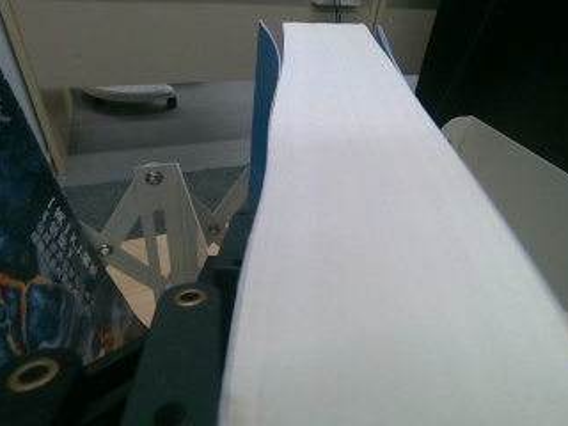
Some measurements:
(1) Find the distance between pixel (x=48, y=256) and the camera. Reply in plain English.
Solution: Pixel (x=48, y=256) appears at a camera distance of 178 mm.
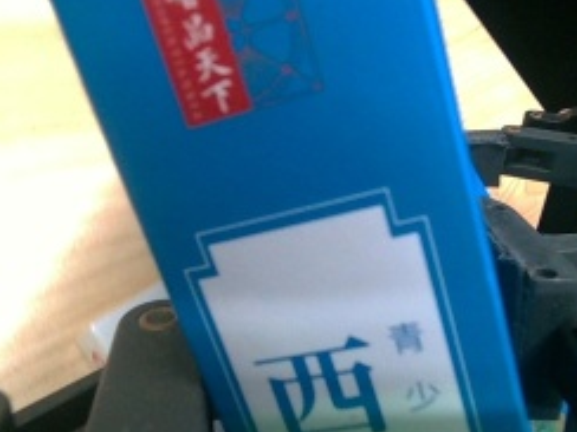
(2) Find the distance between pixel (x=306, y=414) and the camera. Reply in plain English.
Solution: Pixel (x=306, y=414) appears at a camera distance of 62 mm.
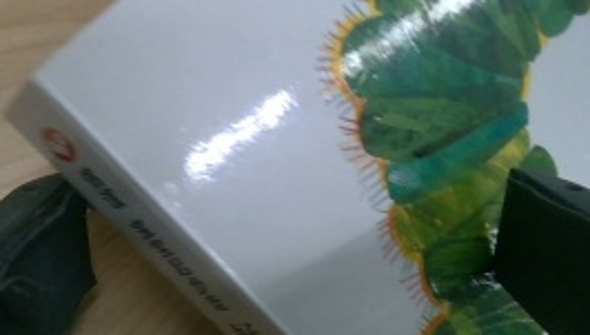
(3) Find the distance between pixel (x=327, y=242) and the camera. Reply in plain English.
Solution: Pixel (x=327, y=242) appears at a camera distance of 80 mm.
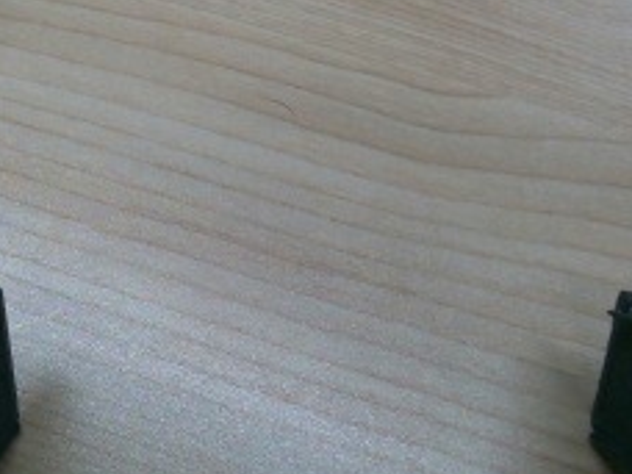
(4) Find the distance between pixel (x=616, y=237) and the camera. Reply in plain English.
Solution: Pixel (x=616, y=237) appears at a camera distance of 120 mm.
